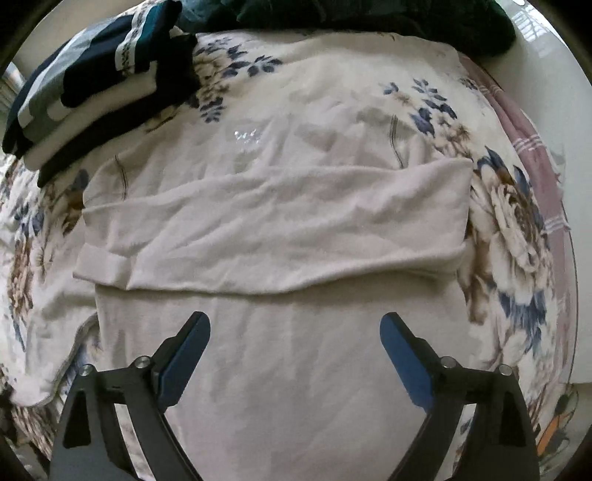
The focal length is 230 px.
> depth check: the point at <400, 241> beyond the point at <326, 403>? (yes/no)
yes
> depth check: the point at <421, 150> beyond the point at <219, 349>? (yes/no)
yes
> depth check: the point at <405, 162> beyond the point at <340, 369>? (yes/no)
yes
